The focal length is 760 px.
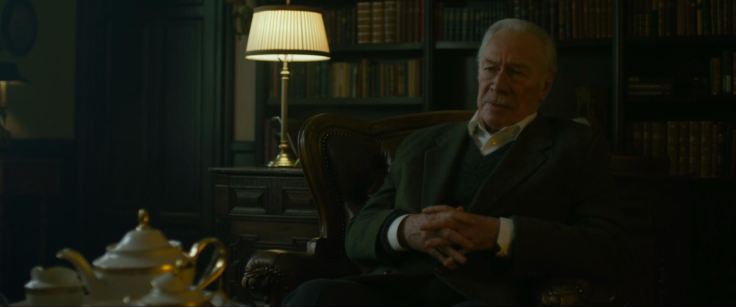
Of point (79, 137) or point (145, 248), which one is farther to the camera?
point (79, 137)

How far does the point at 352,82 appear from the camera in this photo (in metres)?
3.80

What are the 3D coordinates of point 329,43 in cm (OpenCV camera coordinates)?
(-19, -55, 381)

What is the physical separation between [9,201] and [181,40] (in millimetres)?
1264

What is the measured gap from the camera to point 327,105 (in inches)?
160

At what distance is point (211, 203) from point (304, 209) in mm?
1303

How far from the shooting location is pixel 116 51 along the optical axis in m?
4.42

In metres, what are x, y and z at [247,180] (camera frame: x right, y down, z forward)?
(-0.49, 0.11, 3.10)

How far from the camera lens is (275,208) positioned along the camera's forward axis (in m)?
3.07

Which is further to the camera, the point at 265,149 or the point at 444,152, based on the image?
the point at 265,149

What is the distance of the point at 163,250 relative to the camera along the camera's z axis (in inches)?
47.0

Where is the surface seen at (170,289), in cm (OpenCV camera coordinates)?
(-29, 20, 110)

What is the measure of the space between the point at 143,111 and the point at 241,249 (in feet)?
5.27

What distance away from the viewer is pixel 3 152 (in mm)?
3951

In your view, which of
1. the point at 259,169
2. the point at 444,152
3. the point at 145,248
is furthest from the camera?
the point at 259,169

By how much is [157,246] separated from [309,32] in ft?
6.59

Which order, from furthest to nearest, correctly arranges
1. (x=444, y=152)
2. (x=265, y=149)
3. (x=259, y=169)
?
(x=265, y=149), (x=259, y=169), (x=444, y=152)

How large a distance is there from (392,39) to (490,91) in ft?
6.23

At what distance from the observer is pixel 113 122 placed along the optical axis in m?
4.45

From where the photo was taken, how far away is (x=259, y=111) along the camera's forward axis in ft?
12.8

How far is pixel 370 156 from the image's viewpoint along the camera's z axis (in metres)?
2.25

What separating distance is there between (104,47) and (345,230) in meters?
2.79

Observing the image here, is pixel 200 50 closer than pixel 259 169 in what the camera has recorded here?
No
